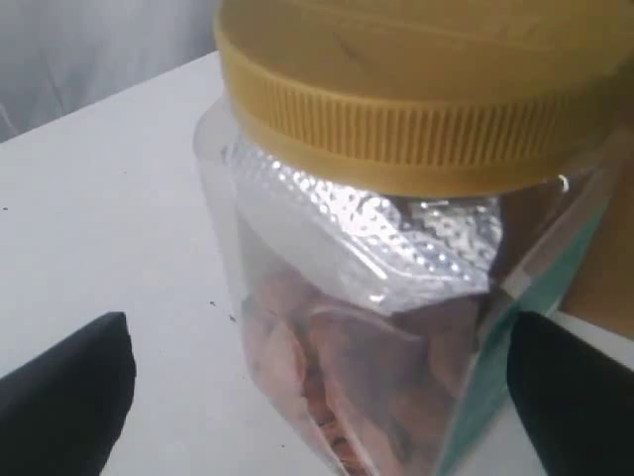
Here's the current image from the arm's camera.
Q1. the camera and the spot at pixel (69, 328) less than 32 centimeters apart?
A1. yep

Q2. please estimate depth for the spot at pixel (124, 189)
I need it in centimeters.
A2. 32.4 centimeters

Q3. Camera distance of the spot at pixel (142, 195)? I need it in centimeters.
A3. 31.9 centimeters

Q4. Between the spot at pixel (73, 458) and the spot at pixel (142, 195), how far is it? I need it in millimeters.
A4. 242 millimeters

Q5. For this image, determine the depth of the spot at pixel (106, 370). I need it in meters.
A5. 0.105 meters

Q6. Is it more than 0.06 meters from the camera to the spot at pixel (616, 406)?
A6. yep

